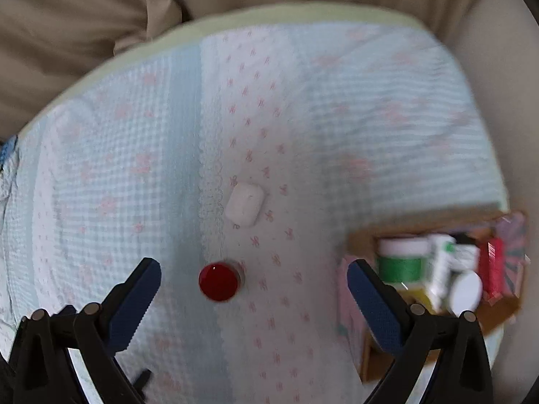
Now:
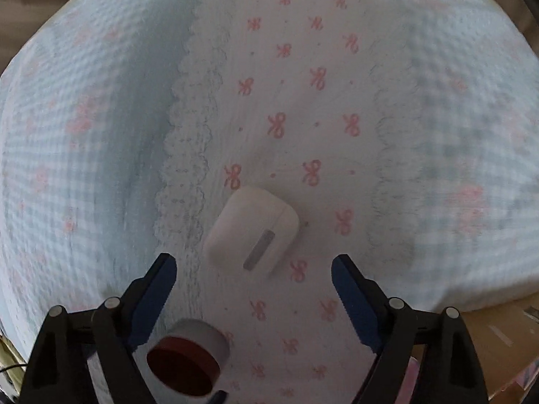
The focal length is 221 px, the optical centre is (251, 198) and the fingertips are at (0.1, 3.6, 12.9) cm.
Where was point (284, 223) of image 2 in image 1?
[258, 195]
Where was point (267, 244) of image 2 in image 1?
[252, 205]
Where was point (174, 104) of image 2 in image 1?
[201, 154]
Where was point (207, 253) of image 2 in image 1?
[227, 215]
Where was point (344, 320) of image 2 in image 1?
[298, 238]
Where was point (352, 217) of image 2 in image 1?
[287, 187]
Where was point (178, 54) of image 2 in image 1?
[197, 128]
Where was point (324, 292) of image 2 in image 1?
[284, 225]
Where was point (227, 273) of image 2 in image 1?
[237, 225]
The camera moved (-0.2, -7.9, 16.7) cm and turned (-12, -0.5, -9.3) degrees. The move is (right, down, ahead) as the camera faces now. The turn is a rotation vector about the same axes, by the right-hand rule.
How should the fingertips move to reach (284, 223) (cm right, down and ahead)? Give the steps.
Same point in image 1: (258, 195)
Lens distortion: small
Without the rotation = (258, 195) rotated by (12, 0.5, 9.3) degrees = (264, 149)
Shift in y = 149 − 223 = -74 px
Pixels from centre = 149 − 198 = -49 px
Depth = (focal length × move down − pixels from centre × move ahead) / shift = (221 × (-7.9) − (-49) × 16.7) / (-74) = (-1745.9 − (-818.3)) / (-74) = -927.6 / (-74) = 12.5 cm
Right of the camera = (x − centre x) × depth / focal length = (284 − 251) × 12.5 / 221 = 1.9 cm
Down from the camera = (y − centre y) × depth / focal length = (223 − 198) × 12.5 / 221 = 1.4 cm
From the fingertips = (right, down, depth) − fingertips = (1.9, 1.4, 12.5) − (0.1, 3.6, 12.9) = (1.8, -2.2, -0.4) cm
Between the fingers? no
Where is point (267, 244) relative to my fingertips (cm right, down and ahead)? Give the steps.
Same point in image 1: (252, 205)
Lens distortion: small
Without the rotation = (252, 205) rotated by (12, 0.5, 9.3) degrees = (257, 159)
Shift in y = 159 − 244 = -85 px
Pixels from centre = 159 − 198 = -39 px
Depth = (focal length × move down − pixels from centre × move ahead) / shift = (221 × (-7.9) − (-39) × 16.7) / (-85) = (-1745.9 − (-651.3)) / (-85) = -1094.6 / (-85) = 12.9 cm
Right of the camera = (x − centre x) × depth / focal length = (267 − 251) × 12.9 / 221 = 0.9 cm
Down from the camera = (y − centre y) × depth / focal length = (244 − 198) × 12.9 / 221 = 2.7 cm
From the fingertips = (right, down, depth) − fingertips = (0.9, 2.7, 12.9) − (0.1, 3.6, 12.9) = (0.8, -0.9, 0.0) cm
Between the fingers? yes
